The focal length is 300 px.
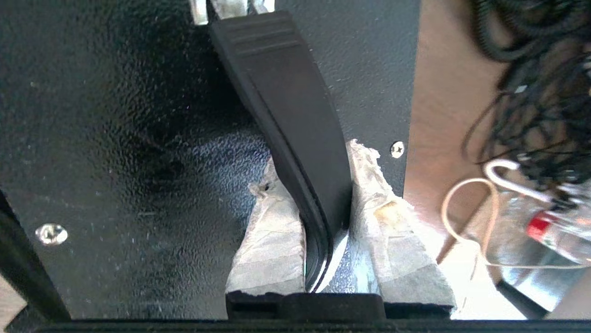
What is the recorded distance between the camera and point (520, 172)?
2.295 ft

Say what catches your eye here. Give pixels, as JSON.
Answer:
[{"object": "case", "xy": [114, 138]}]

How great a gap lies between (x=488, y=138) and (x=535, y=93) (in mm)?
141

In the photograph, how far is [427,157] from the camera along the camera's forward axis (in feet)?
1.955

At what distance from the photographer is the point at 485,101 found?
0.610m

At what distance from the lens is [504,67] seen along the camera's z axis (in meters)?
0.592

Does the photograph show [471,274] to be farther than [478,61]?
Yes

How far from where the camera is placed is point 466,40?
1.772 ft

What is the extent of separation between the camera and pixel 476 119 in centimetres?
62.0

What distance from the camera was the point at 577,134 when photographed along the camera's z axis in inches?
29.39

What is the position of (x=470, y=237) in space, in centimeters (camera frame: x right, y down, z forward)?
(43.3, 17.5, 73.4)

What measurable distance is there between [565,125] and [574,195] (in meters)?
0.263

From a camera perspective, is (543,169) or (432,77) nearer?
(432,77)

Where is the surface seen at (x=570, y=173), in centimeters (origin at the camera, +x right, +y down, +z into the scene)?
(72.7, 1.8, 78.0)

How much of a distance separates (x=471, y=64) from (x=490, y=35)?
0.056 metres

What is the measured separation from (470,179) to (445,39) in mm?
323

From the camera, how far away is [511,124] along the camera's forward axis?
0.657 meters
